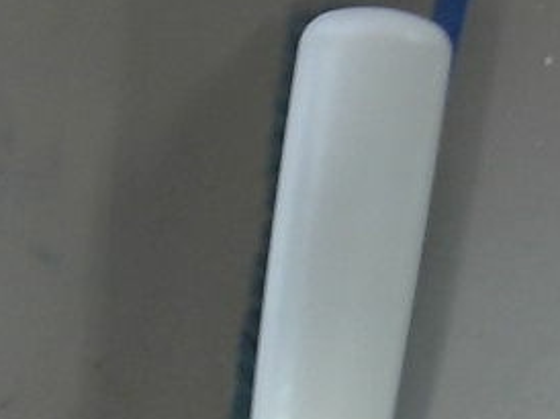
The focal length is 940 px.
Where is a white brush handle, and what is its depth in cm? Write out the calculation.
Pixel: (372, 66)
Opposite edges: (255, 391), (392, 412)
Size in pixels = √((392 - 255)² + (412 - 391)²) = 139 px
Physical size ≈ 3.8 cm
Depth = focal length · physical size / size in pixels = 940 · 3.8 / 139 = 25.7 cm
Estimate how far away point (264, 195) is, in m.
0.287
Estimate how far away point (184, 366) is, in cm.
29.8
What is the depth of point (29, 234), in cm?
28.2
